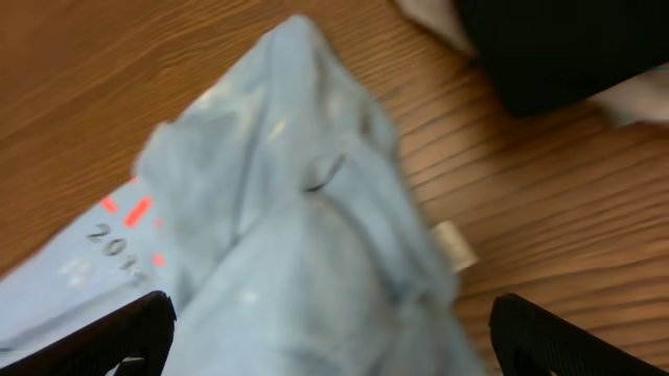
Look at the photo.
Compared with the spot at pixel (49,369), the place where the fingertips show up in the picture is higher.
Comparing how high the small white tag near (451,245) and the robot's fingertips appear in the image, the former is higher.
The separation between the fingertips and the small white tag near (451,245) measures 10.8 cm.
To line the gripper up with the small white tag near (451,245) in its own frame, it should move 6.4 cm to the right and 3.3 cm down.
